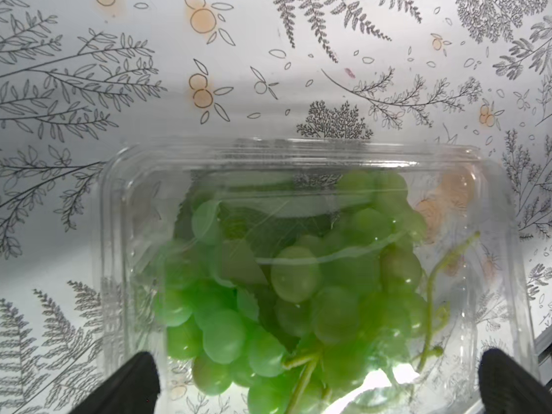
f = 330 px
**Question:** How much further from the camera does the spot at pixel x=539, y=60 appear to be than the spot at pixel x=95, y=74?
[A] 5.1 cm
[B] 8.4 cm
**Answer:** [B] 8.4 cm

**Question:** What's the camera's distance to the spot at pixel x=226, y=340?
[A] 9.0 cm
[B] 23.9 cm
[C] 38.9 cm
[D] 14.7 cm
**Answer:** [D] 14.7 cm

**Question:** how far is the spot at pixel x=539, y=60 from the spot at pixel x=79, y=131 in real life
[A] 19.9 cm
[B] 32.8 cm
**Answer:** [B] 32.8 cm

**Question:** camera to the spot at pixel x=79, y=131 distance pls
[A] 16.1 cm
[B] 29.0 cm
**Answer:** [A] 16.1 cm

